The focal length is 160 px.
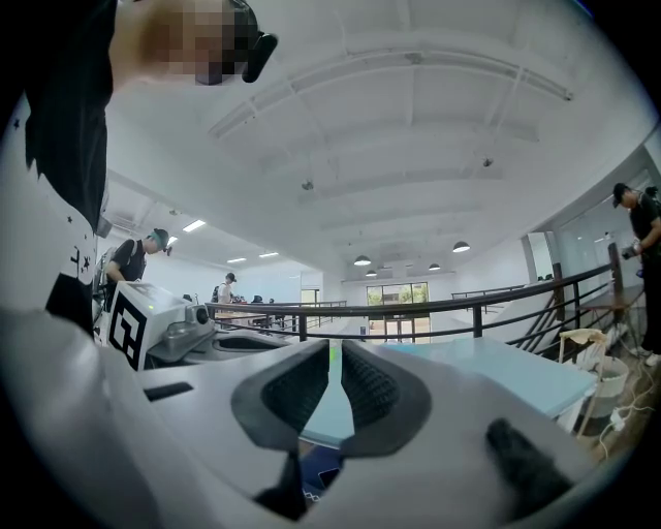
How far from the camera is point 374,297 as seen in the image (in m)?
7.041

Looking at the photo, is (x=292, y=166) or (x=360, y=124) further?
(x=292, y=166)

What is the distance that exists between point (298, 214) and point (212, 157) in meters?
2.841

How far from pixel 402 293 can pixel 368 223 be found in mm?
3866

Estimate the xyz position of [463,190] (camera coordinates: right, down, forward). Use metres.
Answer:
(3.866, -2.094, 3.520)

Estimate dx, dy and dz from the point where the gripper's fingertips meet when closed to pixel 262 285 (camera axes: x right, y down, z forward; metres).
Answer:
(-2.819, 0.927, 5.961)

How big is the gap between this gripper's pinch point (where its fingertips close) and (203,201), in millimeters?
2829

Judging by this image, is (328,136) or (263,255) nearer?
(328,136)

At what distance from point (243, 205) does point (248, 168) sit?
2.560ft

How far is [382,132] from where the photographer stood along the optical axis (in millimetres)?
2215

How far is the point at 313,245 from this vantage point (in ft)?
17.805

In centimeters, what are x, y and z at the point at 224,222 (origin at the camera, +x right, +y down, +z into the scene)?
(-182.8, -67.3, 232.0)

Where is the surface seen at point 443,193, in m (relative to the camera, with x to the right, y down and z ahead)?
(3.323, -2.023, 3.812)

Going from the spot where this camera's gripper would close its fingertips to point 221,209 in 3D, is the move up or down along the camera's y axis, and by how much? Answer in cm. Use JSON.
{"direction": "up", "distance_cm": 94.3}

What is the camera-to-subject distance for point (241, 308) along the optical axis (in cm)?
163.8

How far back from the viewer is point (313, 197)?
4.285m

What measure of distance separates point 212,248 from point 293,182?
518.4cm

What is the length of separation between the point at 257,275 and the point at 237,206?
14.018ft

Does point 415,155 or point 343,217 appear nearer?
point 415,155

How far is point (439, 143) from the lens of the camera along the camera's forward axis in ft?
7.615

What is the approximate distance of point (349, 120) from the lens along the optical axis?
2.076m

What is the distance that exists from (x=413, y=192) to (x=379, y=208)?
1183 millimetres

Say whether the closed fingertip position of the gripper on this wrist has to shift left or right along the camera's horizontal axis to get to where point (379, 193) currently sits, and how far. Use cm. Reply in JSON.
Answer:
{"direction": "right", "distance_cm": 137.6}

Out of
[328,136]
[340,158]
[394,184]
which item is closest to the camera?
[328,136]

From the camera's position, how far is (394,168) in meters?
3.231

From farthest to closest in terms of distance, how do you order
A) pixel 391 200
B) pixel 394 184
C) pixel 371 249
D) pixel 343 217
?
pixel 371 249
pixel 343 217
pixel 391 200
pixel 394 184

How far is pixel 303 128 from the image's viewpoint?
7.084ft
